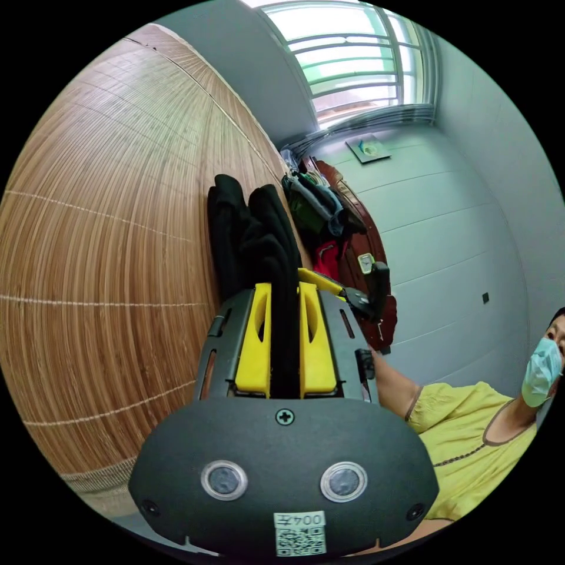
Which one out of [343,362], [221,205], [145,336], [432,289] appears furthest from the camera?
[432,289]

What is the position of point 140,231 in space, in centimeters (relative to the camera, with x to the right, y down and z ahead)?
(-14.9, -5.9, 12.8)

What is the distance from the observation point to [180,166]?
7.34 inches

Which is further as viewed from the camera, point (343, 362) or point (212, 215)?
point (212, 215)

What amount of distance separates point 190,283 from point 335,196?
1.09 metres

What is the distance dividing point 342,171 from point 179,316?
2504 mm

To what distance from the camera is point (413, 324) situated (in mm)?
1384

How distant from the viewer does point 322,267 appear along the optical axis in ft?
3.55

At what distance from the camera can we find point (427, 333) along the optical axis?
1307 millimetres

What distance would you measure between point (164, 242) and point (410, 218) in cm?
218.2

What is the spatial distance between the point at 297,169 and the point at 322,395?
2.36 m

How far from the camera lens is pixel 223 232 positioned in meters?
0.20

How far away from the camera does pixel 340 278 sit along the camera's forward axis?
1456mm

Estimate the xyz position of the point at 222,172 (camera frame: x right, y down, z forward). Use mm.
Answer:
(-141, -260, 305)

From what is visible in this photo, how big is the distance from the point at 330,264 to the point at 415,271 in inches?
40.93

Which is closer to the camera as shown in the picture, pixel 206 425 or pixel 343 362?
pixel 206 425

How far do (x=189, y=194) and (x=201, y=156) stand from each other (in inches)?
4.90

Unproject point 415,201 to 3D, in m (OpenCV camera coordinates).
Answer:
(1.546, -1.031, 1.456)

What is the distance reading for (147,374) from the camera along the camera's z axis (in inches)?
4.04

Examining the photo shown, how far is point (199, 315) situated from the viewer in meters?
0.18

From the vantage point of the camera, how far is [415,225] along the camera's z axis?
1.45m

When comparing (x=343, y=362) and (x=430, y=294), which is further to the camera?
(x=430, y=294)

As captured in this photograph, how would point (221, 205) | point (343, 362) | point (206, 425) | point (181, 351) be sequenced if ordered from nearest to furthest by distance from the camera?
point (206, 425)
point (343, 362)
point (181, 351)
point (221, 205)
